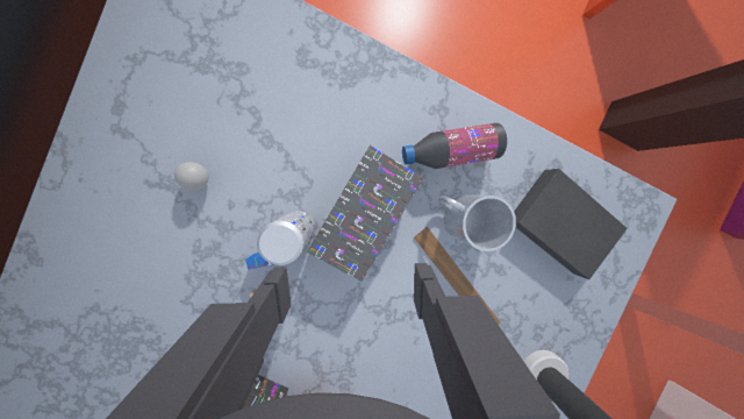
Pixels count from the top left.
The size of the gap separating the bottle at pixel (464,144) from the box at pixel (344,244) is 10 millimeters.
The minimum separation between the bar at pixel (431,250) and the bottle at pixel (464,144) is 102 millimeters.
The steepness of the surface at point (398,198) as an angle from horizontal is 0 degrees.
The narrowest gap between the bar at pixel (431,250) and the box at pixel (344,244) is 56 millimeters.
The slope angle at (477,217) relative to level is 0 degrees.
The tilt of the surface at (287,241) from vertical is 90 degrees.
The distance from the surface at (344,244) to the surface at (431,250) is 169 millimeters.
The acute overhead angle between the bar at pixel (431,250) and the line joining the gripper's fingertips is 53 degrees.
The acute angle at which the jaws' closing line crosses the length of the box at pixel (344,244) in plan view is 58 degrees.
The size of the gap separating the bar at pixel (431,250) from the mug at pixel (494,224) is 24 millimeters.
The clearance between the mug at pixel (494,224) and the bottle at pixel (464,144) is 45 millimeters.
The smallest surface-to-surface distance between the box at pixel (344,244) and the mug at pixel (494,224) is 45 millimeters.
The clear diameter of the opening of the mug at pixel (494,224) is 77 millimeters.
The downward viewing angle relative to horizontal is 82 degrees.
